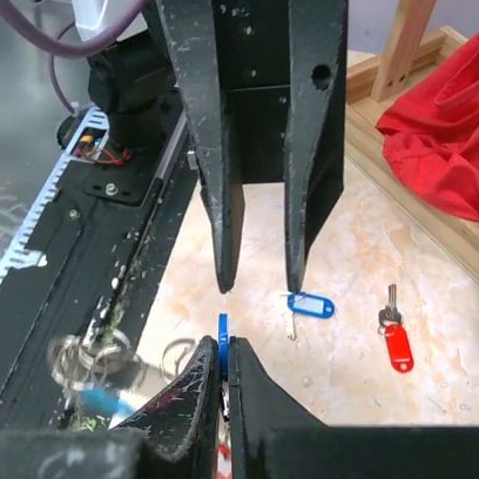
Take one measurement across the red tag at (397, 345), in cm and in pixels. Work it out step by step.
Physical size: about 4.9 cm
Edge pixels: (392, 324), (405, 373)
Size in the image = sqrt((405 - 392)^2 + (373 - 324)^2) = 51 px
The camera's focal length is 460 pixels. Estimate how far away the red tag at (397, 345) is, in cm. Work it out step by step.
Distance from the camera = focal length * physical size / size in the image = 460 * 4.9 / 51 = 44.2 cm
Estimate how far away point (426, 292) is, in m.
0.478
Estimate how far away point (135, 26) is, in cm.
42.1
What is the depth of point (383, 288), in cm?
48.0
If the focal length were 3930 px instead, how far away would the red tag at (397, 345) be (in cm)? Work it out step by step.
Distance from the camera = focal length * physical size / size in the image = 3930 * 4.9 / 51 = 377.6 cm
